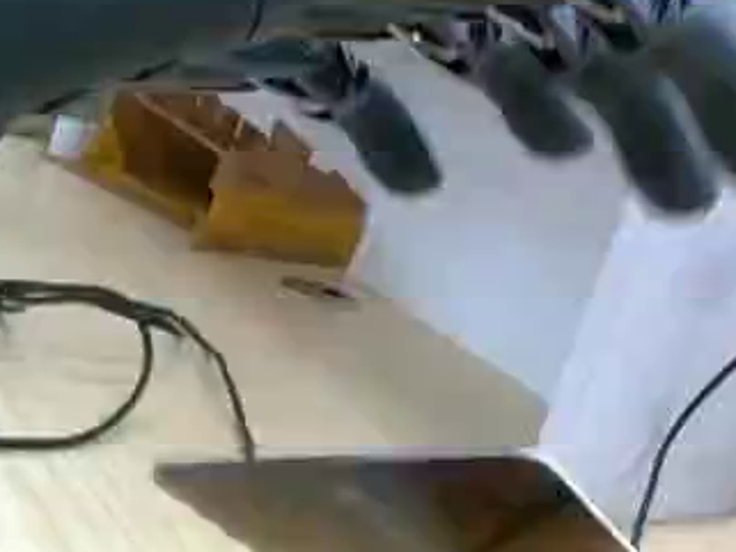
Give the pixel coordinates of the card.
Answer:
(544, 541)

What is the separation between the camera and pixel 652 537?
0.50 meters

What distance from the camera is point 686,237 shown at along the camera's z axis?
0.48 metres

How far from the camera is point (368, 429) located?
0.53 metres

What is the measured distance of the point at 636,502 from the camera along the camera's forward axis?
0.51m
